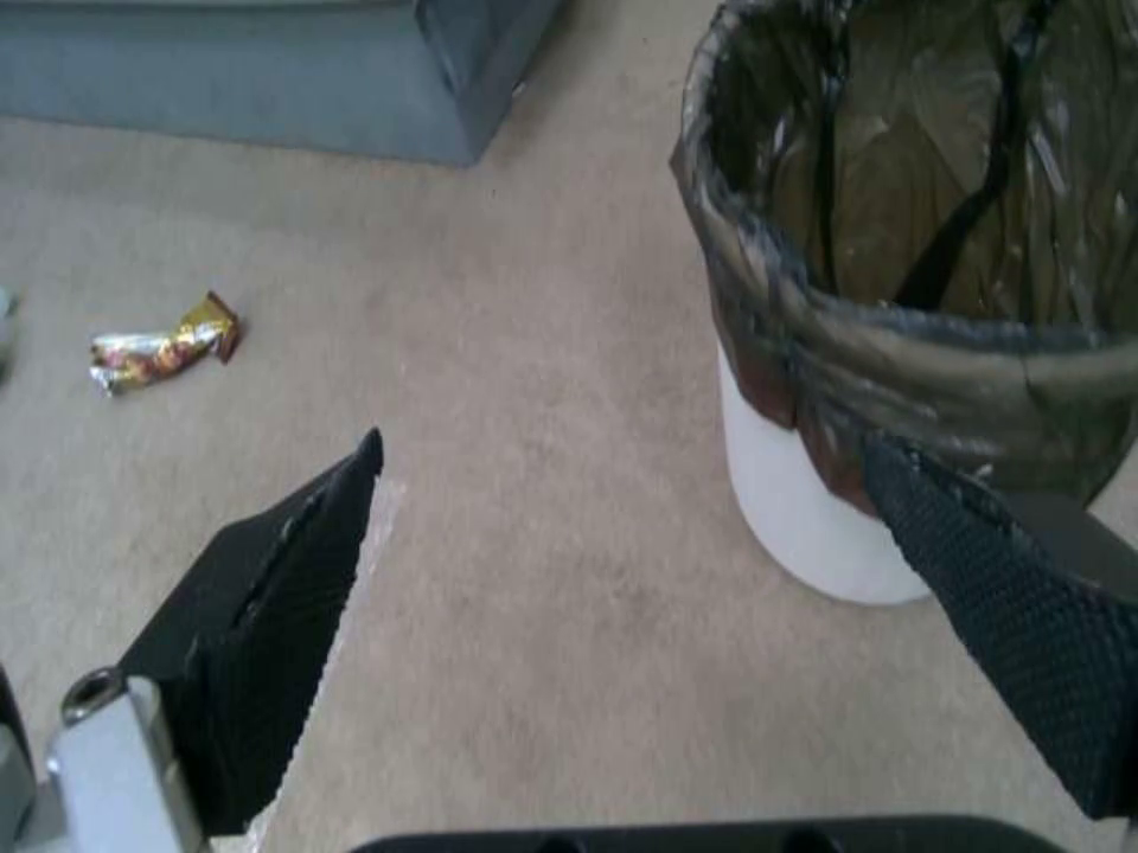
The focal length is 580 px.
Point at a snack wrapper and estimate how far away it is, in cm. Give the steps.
Location: (164, 346)
Endpoints: (91, 377), (239, 318)
Apparent size = √((239 − 91)² + (377 − 318)²) = 159 px
Real size ≈ 19.6 cm
Depth = focal length × real size ÷ apparent size = 580 × 19.6 ÷ 159 = 71.5 cm
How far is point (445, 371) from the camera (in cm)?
64.3
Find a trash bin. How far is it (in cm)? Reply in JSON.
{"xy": [806, 521], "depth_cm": 38.4}
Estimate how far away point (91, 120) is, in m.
1.047
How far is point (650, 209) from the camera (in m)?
0.672
